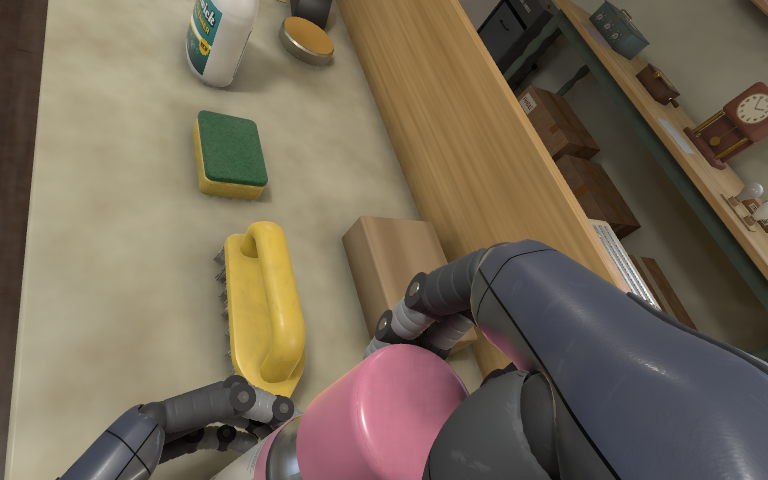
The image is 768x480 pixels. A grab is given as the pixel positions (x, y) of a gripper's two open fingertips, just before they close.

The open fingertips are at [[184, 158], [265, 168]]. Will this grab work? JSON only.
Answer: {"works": true}

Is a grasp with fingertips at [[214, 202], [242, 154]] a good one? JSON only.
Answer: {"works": false, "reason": "finger_hits_object"}

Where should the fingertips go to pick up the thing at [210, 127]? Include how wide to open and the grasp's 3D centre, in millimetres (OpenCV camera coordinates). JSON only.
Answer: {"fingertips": [[188, 175], [266, 191]], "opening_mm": 83, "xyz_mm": [-167, -60, 487]}

